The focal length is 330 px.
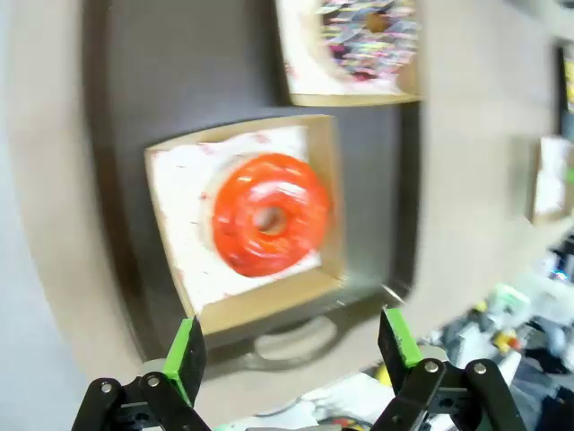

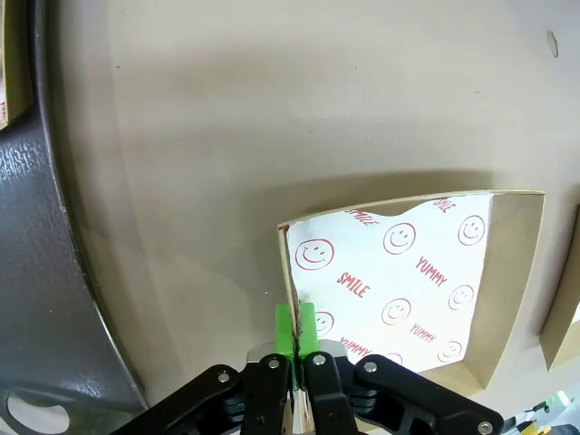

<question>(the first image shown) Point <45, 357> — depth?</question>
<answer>8.6 in</answer>
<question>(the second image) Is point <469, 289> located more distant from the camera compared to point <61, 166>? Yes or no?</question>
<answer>Yes</answer>
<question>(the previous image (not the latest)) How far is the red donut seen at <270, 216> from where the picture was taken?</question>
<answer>9.5 in</answer>
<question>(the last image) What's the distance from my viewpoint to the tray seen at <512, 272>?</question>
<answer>5.9 in</answer>
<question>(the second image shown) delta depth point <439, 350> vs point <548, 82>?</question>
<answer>2.3 in</answer>
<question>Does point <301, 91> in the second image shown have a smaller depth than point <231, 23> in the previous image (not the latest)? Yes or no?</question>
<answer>Yes</answer>
